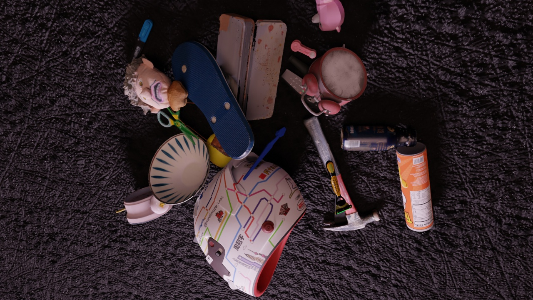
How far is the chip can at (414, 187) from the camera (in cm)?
88.8
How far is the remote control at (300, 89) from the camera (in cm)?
83.9
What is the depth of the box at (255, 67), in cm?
82.1
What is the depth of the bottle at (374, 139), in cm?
84.6
